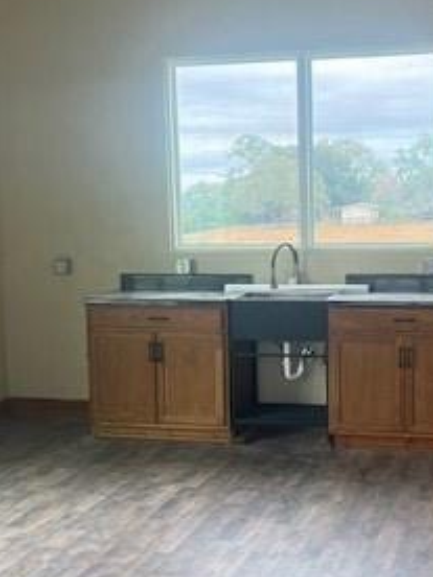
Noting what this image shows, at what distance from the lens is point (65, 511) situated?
14.9 ft

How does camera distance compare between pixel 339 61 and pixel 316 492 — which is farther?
pixel 339 61

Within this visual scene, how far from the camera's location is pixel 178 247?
6343 millimetres

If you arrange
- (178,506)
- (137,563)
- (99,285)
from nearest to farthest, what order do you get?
(137,563) → (178,506) → (99,285)

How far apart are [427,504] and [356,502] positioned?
13.3 inches

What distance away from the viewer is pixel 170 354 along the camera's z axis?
18.8ft

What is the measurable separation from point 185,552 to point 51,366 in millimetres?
2963

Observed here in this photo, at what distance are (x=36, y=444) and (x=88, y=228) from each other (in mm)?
1500

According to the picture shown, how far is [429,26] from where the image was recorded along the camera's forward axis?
5739 mm

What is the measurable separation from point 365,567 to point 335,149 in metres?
3.07

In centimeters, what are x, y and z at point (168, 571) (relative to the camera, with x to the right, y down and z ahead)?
(-19, 110, 370)

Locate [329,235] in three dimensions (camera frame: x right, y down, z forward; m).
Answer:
(0.72, -0.33, 6.04)

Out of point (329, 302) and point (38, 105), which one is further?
point (38, 105)

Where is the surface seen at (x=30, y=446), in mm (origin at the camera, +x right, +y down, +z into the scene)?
(-1115, 955, 5849)

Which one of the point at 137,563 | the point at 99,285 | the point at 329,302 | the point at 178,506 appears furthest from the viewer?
the point at 99,285

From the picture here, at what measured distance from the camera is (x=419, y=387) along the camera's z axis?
5271mm

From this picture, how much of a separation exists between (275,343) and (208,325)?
1.85ft

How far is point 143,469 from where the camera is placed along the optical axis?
523 centimetres

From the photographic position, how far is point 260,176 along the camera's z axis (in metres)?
6.18

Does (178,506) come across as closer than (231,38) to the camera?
Yes

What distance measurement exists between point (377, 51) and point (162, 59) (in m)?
1.39

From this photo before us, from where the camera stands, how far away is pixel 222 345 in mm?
5623

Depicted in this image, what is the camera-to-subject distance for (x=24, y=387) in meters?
6.73
